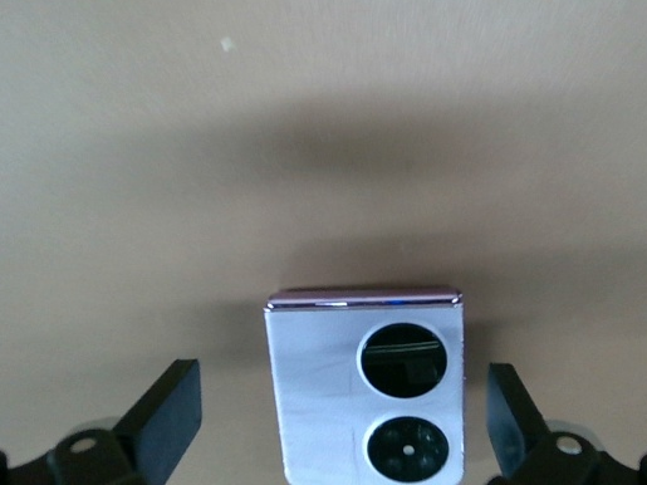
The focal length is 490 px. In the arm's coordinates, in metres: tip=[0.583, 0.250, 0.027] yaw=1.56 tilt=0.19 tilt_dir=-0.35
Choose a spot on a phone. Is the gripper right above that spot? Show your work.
Phone: pixel (367, 359)
Where the gripper would land: (349, 351)
Gap right in the image ≈ 0.006 m
Gap up in the image ≈ -0.004 m
Image right, in the arm's axes = (cos(yaw), sin(yaw)) = (cos(1.56), sin(1.56)) = (0.011, 1.000)
Image up, in the arm's axes = (-sin(yaw), cos(yaw)) = (-1.000, 0.011)
Move = gap right × image right + gap up × image up = 0.006 × (0.011, 1.000) + (-0.004) × (-1.000, 0.011) = (0.004, 0.006) m
New position = tip + move = (0.583, 0.250) + (0.004, 0.006) = (0.587, 0.256) m
Length of the move = √(0.004² + 0.006²) = 0.007 m
Lined up (within 0.02 m)? 0.007 < 0.02, so yes
